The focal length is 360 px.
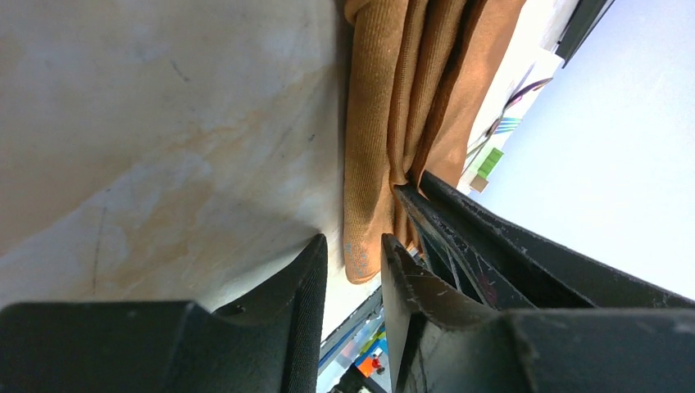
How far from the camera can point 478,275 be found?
137 mm

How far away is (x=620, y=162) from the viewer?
67.4 centimetres

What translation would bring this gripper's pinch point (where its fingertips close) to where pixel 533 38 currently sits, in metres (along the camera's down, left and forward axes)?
(-0.143, -0.141, 0.125)

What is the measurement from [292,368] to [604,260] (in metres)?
0.853

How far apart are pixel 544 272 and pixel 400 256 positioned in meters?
0.051

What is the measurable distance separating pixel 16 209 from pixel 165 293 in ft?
0.143

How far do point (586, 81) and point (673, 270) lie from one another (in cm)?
39.8

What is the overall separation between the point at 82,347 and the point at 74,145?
0.028m

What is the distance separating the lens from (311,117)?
88 millimetres

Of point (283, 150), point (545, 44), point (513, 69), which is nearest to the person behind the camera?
point (283, 150)

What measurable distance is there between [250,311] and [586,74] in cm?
79.9

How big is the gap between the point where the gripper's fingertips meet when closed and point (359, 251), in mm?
28

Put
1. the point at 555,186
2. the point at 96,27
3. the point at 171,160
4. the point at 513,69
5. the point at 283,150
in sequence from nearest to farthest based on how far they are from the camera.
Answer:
the point at 96,27
the point at 171,160
the point at 283,150
the point at 513,69
the point at 555,186

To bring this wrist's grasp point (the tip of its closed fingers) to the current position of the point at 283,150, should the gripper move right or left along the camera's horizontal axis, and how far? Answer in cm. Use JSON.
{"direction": "left", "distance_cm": 1.7}

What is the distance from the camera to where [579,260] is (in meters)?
0.126

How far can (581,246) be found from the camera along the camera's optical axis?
0.740 metres

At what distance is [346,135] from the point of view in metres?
0.108

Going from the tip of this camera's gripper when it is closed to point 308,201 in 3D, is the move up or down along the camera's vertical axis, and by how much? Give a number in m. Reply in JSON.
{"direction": "up", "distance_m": 0.018}

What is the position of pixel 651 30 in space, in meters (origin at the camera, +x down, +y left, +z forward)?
(-0.290, -0.521, 0.611)

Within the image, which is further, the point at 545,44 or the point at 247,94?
the point at 545,44

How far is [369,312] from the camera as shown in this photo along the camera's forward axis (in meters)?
0.485

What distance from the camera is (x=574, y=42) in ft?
1.275

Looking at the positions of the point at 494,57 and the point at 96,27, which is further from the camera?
the point at 494,57

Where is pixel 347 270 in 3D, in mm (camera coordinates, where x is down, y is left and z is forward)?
(42, 3, 200)

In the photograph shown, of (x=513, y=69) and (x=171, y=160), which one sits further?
(x=513, y=69)

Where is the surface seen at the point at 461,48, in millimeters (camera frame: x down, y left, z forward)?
(-47, -34, 113)

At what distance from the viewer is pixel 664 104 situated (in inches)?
24.56
